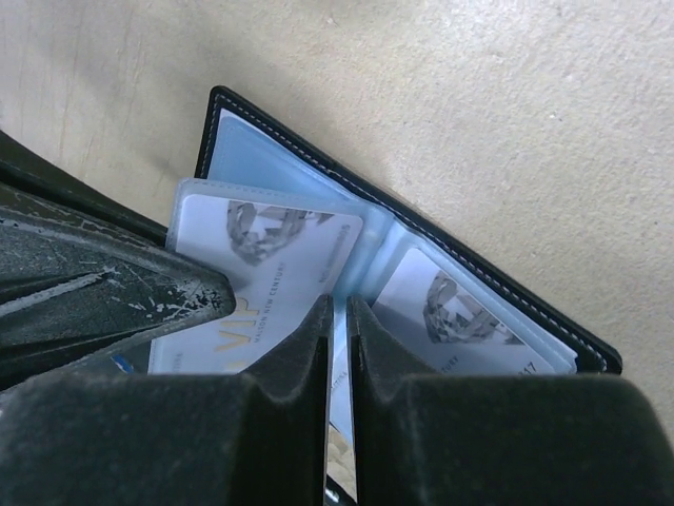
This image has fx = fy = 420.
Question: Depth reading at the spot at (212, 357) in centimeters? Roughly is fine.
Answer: 16cm.

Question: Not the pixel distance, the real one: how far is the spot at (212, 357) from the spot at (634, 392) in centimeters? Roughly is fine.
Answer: 15cm.

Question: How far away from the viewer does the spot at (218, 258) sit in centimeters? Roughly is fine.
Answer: 13cm.

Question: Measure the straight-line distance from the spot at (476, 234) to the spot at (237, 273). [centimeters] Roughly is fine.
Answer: 7cm.

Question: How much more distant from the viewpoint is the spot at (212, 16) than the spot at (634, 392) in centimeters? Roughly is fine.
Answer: 11cm.

